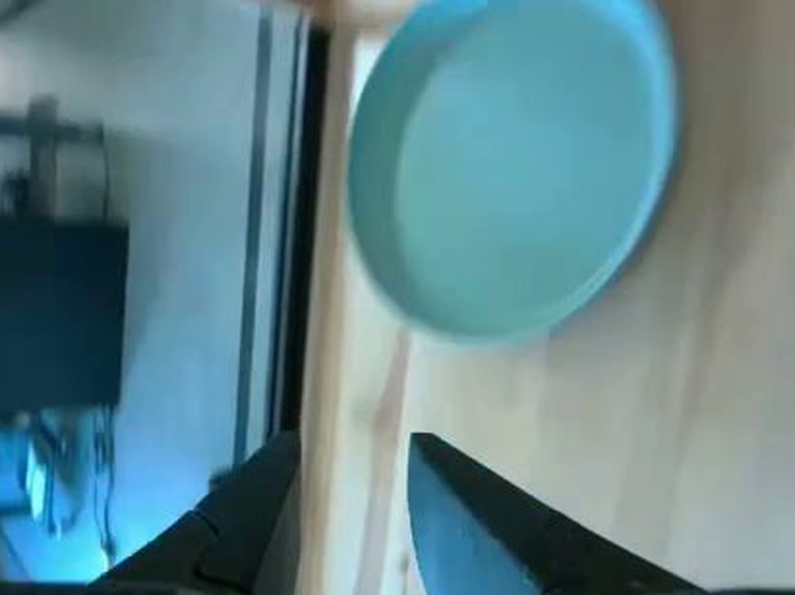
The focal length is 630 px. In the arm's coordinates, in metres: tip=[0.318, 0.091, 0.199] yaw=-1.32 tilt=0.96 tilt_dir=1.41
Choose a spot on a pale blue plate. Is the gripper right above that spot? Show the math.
Pale blue plate: pixel (515, 141)
Spot straight below the gripper: (774, 395)
Error right in the image ~ -0.108 m
Error up in the image ~ 0.122 m
Image right, in the arm's axes = (cos(yaw), sin(yaw)) = (cos(-1.32), sin(-1.32)) = (0.248, -0.969)
Image up, in the arm's axes = (-sin(yaw), cos(yaw)) = (0.969, 0.248)
Move = error right * image right + error up * image up = -0.108 * (0.248, -0.969) + 0.122 * (0.969, 0.248) = (0.091, 0.135) m
Target = tip + move = (0.318, 0.091) + (0.091, 0.135) = (0.409, 0.226) m
Distance to move = sqrt(0.091**2 + 0.135**2) = 0.163 m
Lined up (within 0.02 m)? 0.163 >= 0.02, so no
